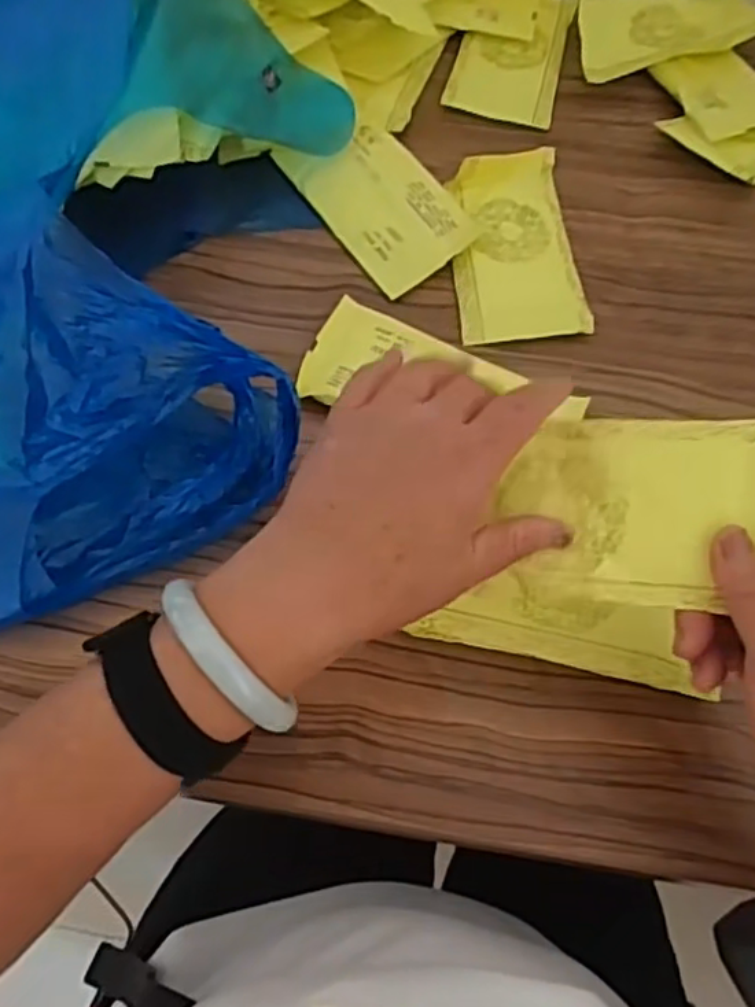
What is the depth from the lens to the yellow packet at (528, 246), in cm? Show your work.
Opposite edges: (502, 154), (526, 341)
Actual size across the view ≈ 13.1 cm
Apparent size = sqrt((526 - 502)^2 + (341 - 154)^2) = 189 px
Focal length ≈ 810 px
Distance = focal length * actual size / apparent size = 810 * 13.1 / 189 = 56.1 cm
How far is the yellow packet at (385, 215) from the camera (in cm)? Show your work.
Opposite edges: (276, 147), (402, 296)
Actual size across the view ≈ 14.0 cm
Apparent size = sqrt((402 - 276)^2 + (296 - 147)^2) = 195 px
Distance = focal length * actual size / apparent size = 810 * 14.0 / 195 = 58.2 cm
